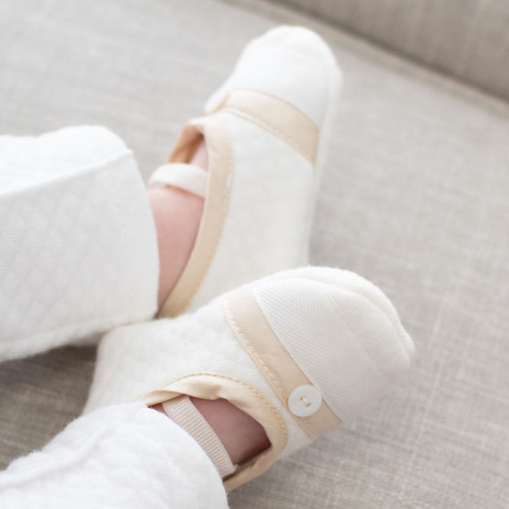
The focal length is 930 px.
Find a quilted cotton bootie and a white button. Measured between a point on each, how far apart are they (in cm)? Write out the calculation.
Quilted cotton bootie: at (265, 358), depth ≈ 28.9 cm
White button: at (304, 400), depth ≈ 29.0 cm
Difference in the image plane ≈ 1.8 cm
Depth difference = 29.0 − 28.9 = 0.1 cm
Distance = √(difference in the image plane² + depth difference²) = √(1.8² + 0.1²) = 1.8 cm
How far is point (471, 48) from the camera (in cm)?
39.1
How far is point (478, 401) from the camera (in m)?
0.327
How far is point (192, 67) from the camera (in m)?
0.390
